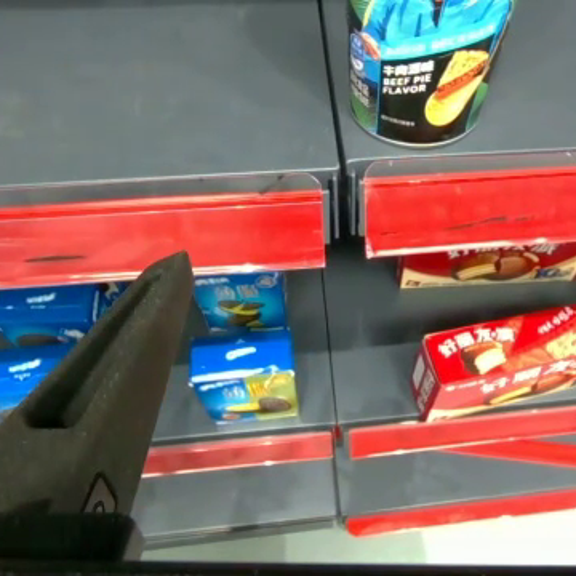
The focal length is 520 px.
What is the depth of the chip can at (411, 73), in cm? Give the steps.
Actual span ≈ 6.1 cm
Endpoints: (349, 73), (488, 73)
Span in pixels = 488 - 349 = 139 px
Depth = focal length · actual span / span in pixels = 520 · 6.1 / 139 = 22.8 cm
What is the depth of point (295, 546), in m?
1.01
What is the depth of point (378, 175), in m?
0.24
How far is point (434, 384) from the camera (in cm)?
52.9
